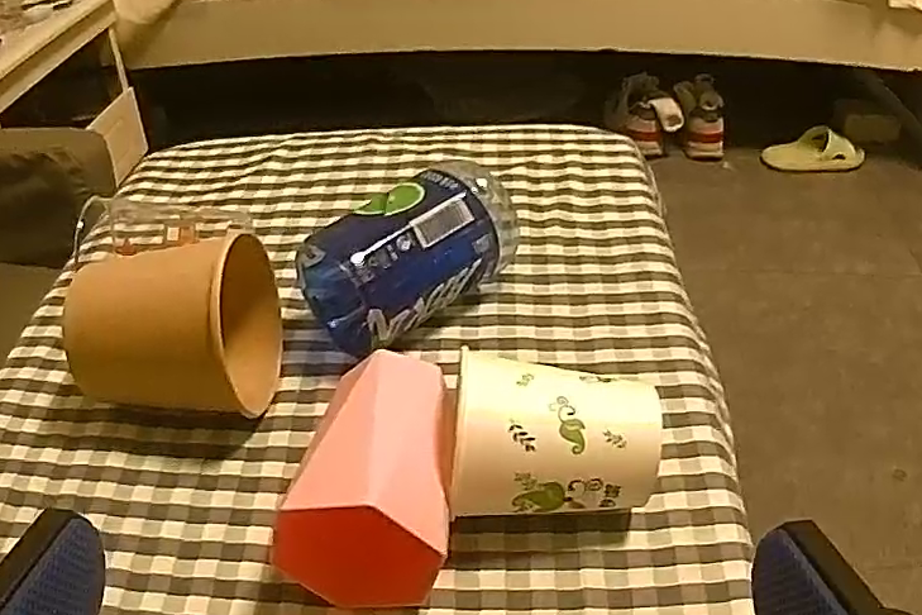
Suppose a depth-based mist overlay is applied to the picture. Which of the blue printed cup at (407, 253) or the pink faceted cup at (369, 490) would be hidden more by the mist?
the blue printed cup
To give the pink faceted cup at (369, 490) more sideways clearance from the brown paper cup at (173, 337), which way should the pink faceted cup at (369, 490) be slid in the image, left or right?
right
Suppose the blue printed cup at (407, 253) is dragged straight away from the brown paper cup at (173, 337). Which way does it move in the camera's view, left or right?
right
